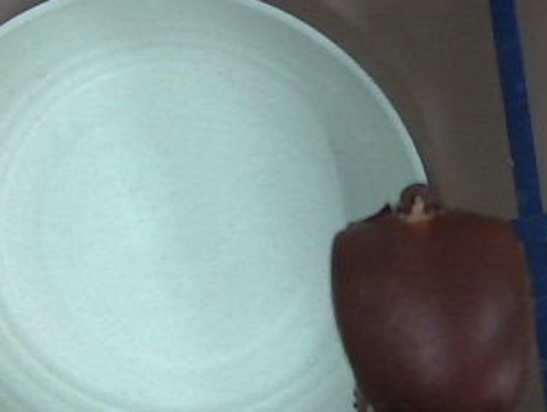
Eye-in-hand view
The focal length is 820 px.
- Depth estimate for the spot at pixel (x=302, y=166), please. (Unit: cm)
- 32.3 centimeters
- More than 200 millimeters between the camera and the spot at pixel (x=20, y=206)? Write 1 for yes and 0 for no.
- 1
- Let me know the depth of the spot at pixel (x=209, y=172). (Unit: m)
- 0.326 meters
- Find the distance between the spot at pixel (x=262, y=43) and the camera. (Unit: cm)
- 30.2 centimeters
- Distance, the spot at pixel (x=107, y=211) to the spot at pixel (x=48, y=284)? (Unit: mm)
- 38 millimeters
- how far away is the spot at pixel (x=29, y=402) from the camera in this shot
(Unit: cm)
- 34.8 centimeters
